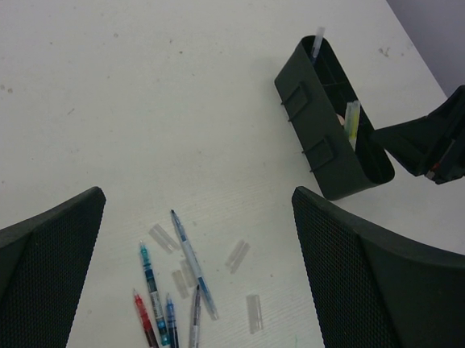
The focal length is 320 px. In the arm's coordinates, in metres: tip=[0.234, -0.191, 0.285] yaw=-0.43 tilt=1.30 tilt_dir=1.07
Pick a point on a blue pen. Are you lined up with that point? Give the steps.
Blue pen: at (188, 250)
Spot straight below the gripper: (153, 270)
Error right in the picture ≈ 0.042 m
Error up in the picture ≈ 0.025 m
Picture right, in the arm's axes = (cos(yaw), sin(yaw)) = (cos(-0.43), sin(-0.43)) = (0.909, -0.417)
Picture up, in the arm's axes = (-sin(yaw), cos(yaw)) = (0.417, 0.909)
Move = error right * picture right + error up * picture up = 0.042 * (0.909, -0.417) + 0.025 * (0.417, 0.909) = (0.049, 0.005) m
Target = tip + move = (0.234, -0.191) + (0.049, 0.005) = (0.283, -0.186) m
Distance to move = sqrt(0.049^2 + 0.005^2) = 0.049 m
Lined up (within 0.02 m)? 0.049 >= 0.02, so no
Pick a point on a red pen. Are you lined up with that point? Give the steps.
Red pen: at (145, 320)
Spot straight below the gripper: (153, 270)
Error right in the picture ≈ -0.005 m
Error up in the picture ≈ -0.055 m
Picture right, in the arm's axes = (cos(yaw), sin(yaw)) = (cos(-0.43), sin(-0.43)) = (0.909, -0.417)
Picture up, in the arm's axes = (-sin(yaw), cos(yaw)) = (0.417, 0.909)
Move = error right * picture right + error up * picture up = -0.005 * (0.909, -0.417) + (-0.055) * (0.417, 0.909) = (-0.027, -0.048) m
Target = tip + move = (0.234, -0.191) + (-0.027, -0.048) = (0.207, -0.239) m
Distance to move = sqrt((-0.027)^2 + (-0.048)^2) = 0.055 m
Lined up (within 0.02 m)? 0.055 >= 0.02, so no
